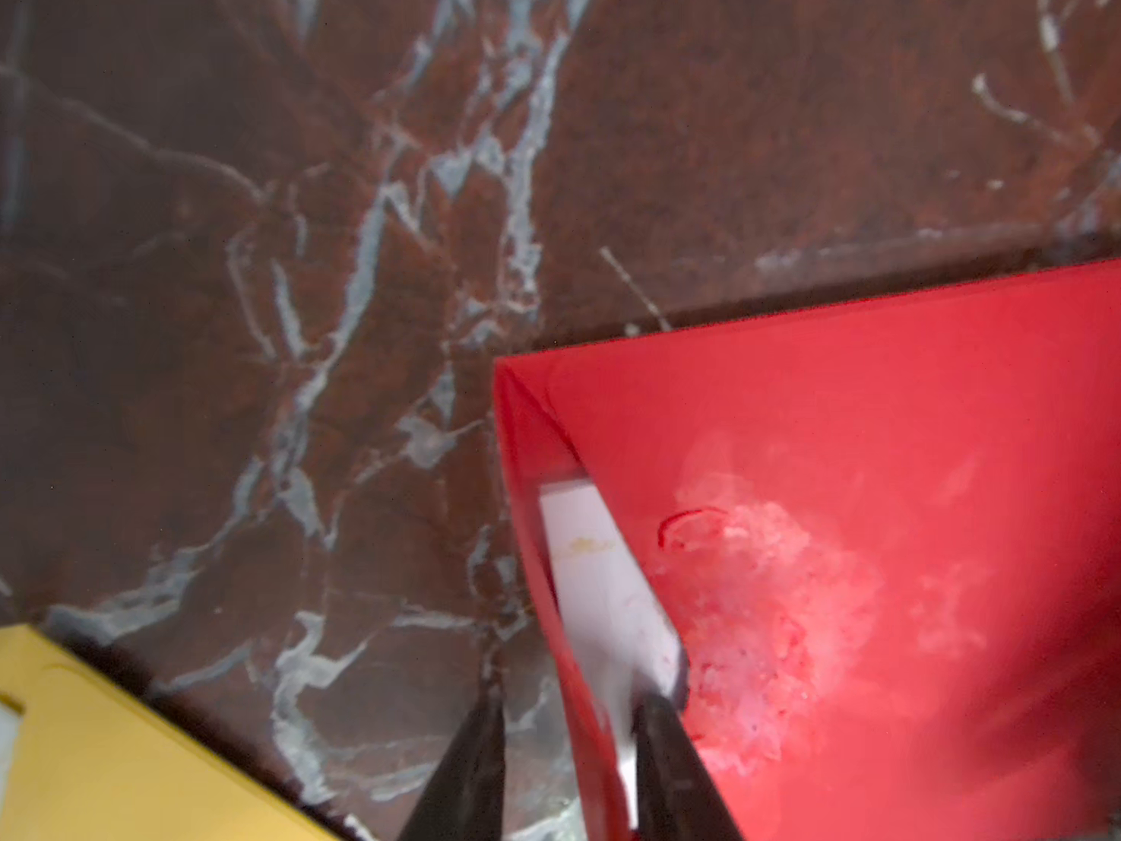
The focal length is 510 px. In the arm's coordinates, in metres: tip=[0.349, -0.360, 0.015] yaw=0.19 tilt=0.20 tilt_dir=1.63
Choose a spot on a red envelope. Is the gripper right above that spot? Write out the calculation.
Red envelope: pixel (904, 485)
Where the gripper would land: (570, 724)
Gap right in the picture ≈ 0.054 m
Gap up in the picture ≈ 0.045 m
Picture right, in the arm's axes = (cos(yaw), sin(yaw)) = (cos(0.19), sin(0.19)) = (0.982, 0.189)
Picture up, in the arm's axes = (-sin(yaw), cos(yaw)) = (-0.189, 0.982)
Move = gap right × picture right + gap up × picture up = 0.054 × (0.982, 0.189) + 0.045 × (-0.189, 0.982) = (0.045, 0.054) m
Goal = tip + move = (0.349, -0.360) + (0.045, 0.054) = (0.394, -0.306) m
Distance to move = √(0.045² + 0.054²) = 0.070 m
Lined up (within 0.02 m)? 0.070 ≥ 0.02, so no
